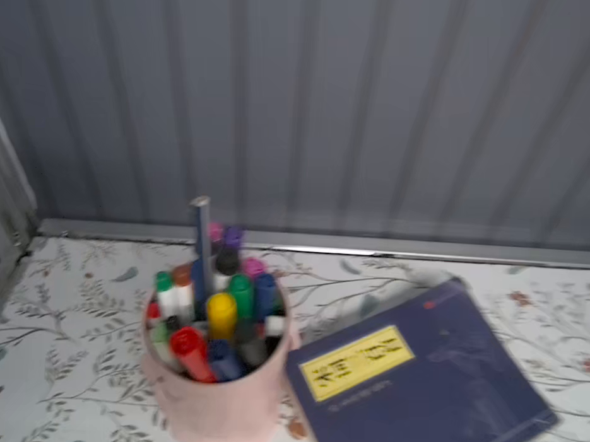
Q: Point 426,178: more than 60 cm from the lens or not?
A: No.
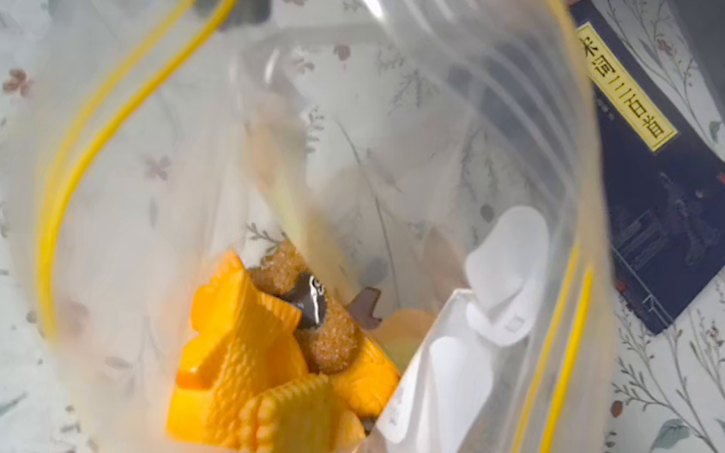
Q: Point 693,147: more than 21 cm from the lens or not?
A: Yes.
